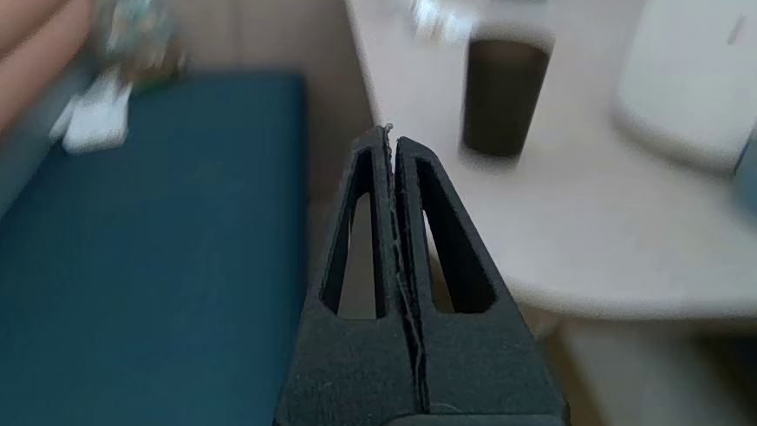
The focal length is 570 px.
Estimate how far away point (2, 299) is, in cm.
72.7
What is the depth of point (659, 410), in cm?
110.9
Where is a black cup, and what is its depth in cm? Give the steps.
Pixel: (509, 62)
Edge pixels: (499, 156), (511, 40)
Size in the image = √((511 - 499)² + (156 - 40)²) = 117 px
True size ≈ 10.8 cm
Distance = focal length · true size / size in the image = 570 · 10.8 / 117 = 52.6 cm
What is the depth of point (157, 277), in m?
0.77
